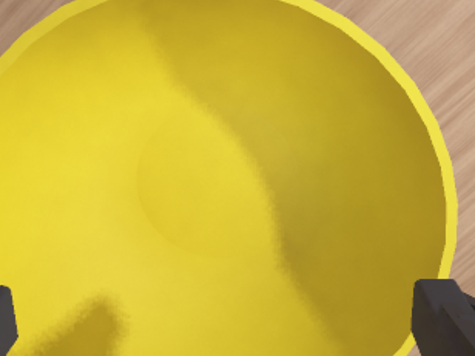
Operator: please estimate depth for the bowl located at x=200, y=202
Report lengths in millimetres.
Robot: approximately 199 millimetres
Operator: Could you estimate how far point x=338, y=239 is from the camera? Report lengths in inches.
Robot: approximately 7.6 inches
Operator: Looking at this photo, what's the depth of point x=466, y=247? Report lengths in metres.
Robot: approximately 0.203 metres
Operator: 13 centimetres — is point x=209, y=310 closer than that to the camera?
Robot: nope
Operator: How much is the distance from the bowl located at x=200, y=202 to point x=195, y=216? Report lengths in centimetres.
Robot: approximately 0.6 centimetres
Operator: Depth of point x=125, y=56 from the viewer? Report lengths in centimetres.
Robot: approximately 16.8 centimetres
